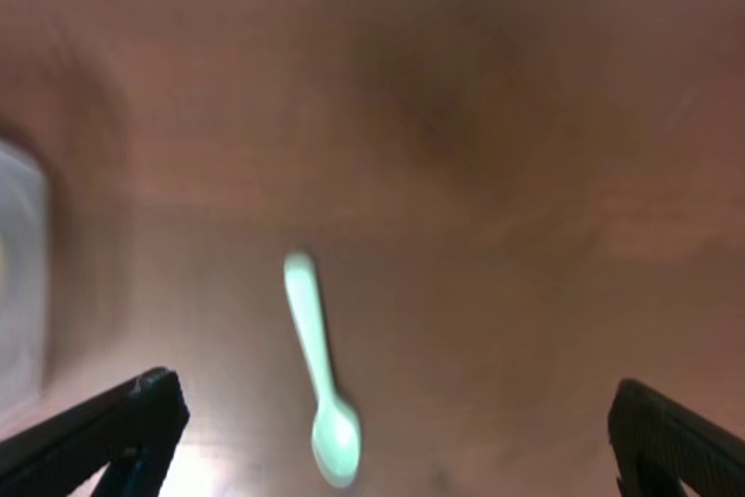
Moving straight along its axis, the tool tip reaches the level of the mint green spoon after 17 centimeters.
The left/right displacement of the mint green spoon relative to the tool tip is 4 centimeters to the left.
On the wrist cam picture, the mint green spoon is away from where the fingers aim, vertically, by 19 centimeters down.
